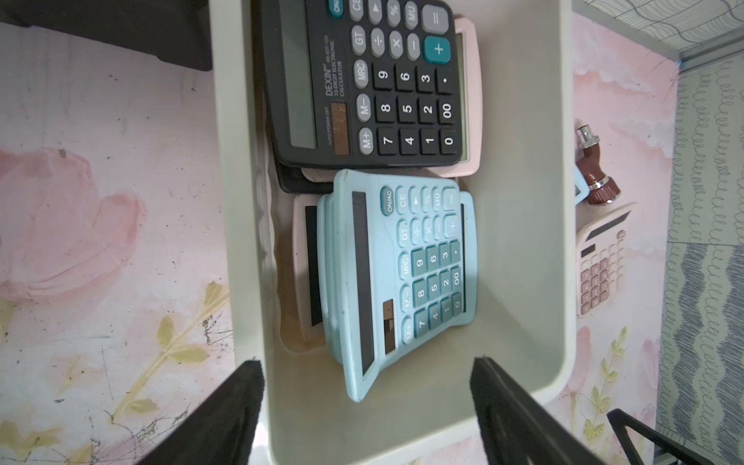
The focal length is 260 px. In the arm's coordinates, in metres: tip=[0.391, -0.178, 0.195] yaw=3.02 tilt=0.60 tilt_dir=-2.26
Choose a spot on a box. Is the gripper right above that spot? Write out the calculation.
Box: pixel (414, 414)
Spot straight below the gripper: (319, 304)
Error right in the image ≈ 0.048 m
Error up in the image ≈ -0.053 m
Image right, in the arm's axes = (cos(yaw), sin(yaw)) = (cos(3.02), sin(3.02)) = (-0.993, 0.121)
Image up, in the arm's axes = (-sin(yaw), cos(yaw)) = (-0.121, -0.993)
Move = error right · image right + error up · image up = 0.048 · (-0.993, 0.121) + (-0.053) · (-0.121, -0.993) = (-0.041, 0.058) m
Goal = tip + move = (0.391, -0.178) + (-0.041, 0.058) = (0.350, -0.120) m
Distance to move = √((-0.041)² + 0.058²) = 0.071 m
Lined up (within 0.02 m)? 0.071 ≥ 0.02, so no
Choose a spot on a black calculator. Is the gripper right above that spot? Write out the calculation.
Black calculator: pixel (362, 76)
Spot straight below the gripper: (319, 304)
Error right in the image ≈ 0.024 m
Error up in the image ≈ 0.147 m
Image right, in the arm's axes = (cos(yaw), sin(yaw)) = (cos(3.02), sin(3.02)) = (-0.993, 0.121)
Image up, in the arm's axes = (-sin(yaw), cos(yaw)) = (-0.121, -0.993)
Move = error right · image right + error up · image up = 0.024 · (-0.993, 0.121) + 0.147 · (-0.121, -0.993) = (-0.042, -0.143) m
Goal = tip + move = (0.391, -0.178) + (-0.042, -0.143) = (0.349, -0.321) m
Distance to move = √((-0.042)² + (-0.143)²) = 0.149 m
Lined up (within 0.02 m)? 0.149 ≥ 0.02, so no
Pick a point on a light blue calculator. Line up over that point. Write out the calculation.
Light blue calculator: pixel (396, 225)
Spot straight below the gripper: (319, 304)
Error right in the image ≈ 0.050 m
Error up in the image ≈ 0.053 m
Image right, in the arm's axes = (cos(yaw), sin(yaw)) = (cos(3.02), sin(3.02)) = (-0.993, 0.121)
Image up, in the arm's axes = (-sin(yaw), cos(yaw)) = (-0.121, -0.993)
Move = error right · image right + error up · image up = 0.050 · (-0.993, 0.121) + 0.053 · (-0.121, -0.993) = (-0.056, -0.047) m
Goal = tip + move = (0.391, -0.178) + (-0.056, -0.047) = (0.335, -0.225) m
Distance to move = √((-0.056)² + (-0.047)²) = 0.073 m
Lined up before moving (within 0.02 m)? 0.073 ≥ 0.02, so no
